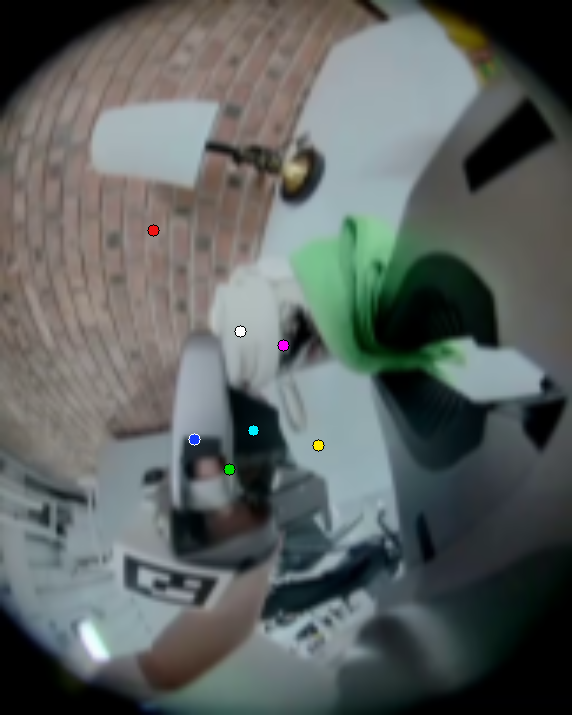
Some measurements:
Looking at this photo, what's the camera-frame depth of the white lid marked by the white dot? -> About 0.084 m.
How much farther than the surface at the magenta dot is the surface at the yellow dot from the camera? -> About 0.249 m.
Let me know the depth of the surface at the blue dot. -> About 0.074 m.
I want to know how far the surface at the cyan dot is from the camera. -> About 0.131 m.
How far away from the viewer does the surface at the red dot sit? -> About 0.294 m.
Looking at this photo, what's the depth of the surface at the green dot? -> About 0.082 m.
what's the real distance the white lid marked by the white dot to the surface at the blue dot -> About 0.061 m.
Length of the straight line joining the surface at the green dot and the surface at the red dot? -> About 0.524 m.
